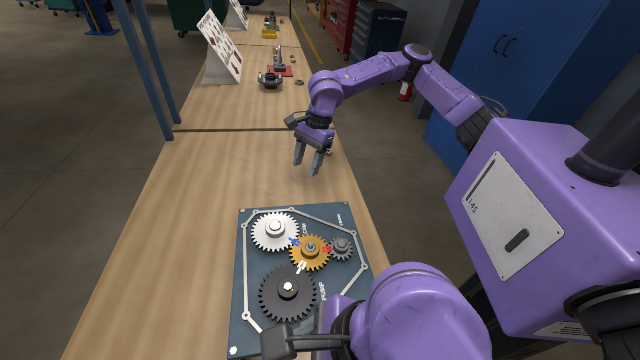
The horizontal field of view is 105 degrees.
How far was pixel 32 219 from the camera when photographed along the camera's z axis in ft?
5.177

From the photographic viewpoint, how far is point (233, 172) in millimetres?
806

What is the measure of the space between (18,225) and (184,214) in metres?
1.754

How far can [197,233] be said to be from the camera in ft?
2.057

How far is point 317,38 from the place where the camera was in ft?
18.297

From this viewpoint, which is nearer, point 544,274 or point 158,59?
point 544,274

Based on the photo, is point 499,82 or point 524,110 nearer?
point 524,110

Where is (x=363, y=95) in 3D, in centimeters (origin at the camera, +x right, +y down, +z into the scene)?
(61.1, -118.7, 347.4)

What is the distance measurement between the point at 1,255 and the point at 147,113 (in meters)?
1.673

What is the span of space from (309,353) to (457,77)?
96.92 inches

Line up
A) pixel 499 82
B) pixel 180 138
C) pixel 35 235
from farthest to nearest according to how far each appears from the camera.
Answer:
pixel 499 82, pixel 35 235, pixel 180 138

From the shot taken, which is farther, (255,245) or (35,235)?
(35,235)

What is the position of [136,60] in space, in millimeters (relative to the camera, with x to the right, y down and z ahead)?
(-527, -343, 711)

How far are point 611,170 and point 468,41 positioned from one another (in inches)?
86.97

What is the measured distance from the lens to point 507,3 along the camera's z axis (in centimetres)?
170.9

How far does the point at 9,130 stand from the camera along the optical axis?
2.213 m

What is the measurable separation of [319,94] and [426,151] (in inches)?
90.13

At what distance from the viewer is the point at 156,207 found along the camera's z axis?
0.675 meters

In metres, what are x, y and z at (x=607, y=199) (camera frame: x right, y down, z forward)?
(0.393, 0.027, 0.338)

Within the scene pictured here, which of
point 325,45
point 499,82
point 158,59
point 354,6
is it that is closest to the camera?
point 158,59

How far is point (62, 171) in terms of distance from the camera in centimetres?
190.5

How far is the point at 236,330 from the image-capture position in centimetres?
46.2

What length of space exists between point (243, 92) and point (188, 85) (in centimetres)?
249.4
